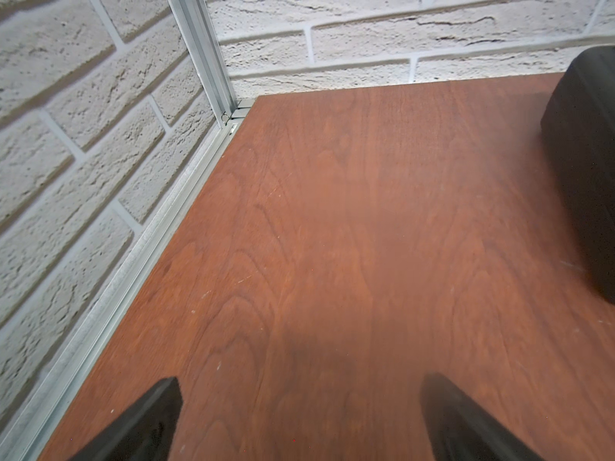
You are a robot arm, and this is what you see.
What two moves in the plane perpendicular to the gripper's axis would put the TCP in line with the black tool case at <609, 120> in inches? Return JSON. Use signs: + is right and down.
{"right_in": 7.7, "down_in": -3.0}
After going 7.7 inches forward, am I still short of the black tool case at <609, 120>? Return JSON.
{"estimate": false}
